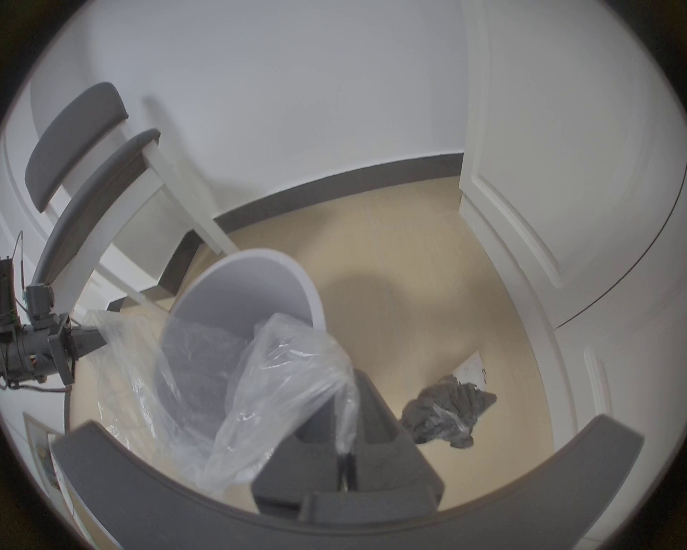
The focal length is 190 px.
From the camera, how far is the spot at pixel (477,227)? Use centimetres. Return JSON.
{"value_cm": 40.0}
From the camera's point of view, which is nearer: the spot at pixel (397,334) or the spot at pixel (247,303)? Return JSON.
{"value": "spot at pixel (247,303)"}
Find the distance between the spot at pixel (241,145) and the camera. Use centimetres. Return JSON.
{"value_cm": 46.2}
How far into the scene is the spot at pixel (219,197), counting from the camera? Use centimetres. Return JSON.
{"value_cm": 59.5}
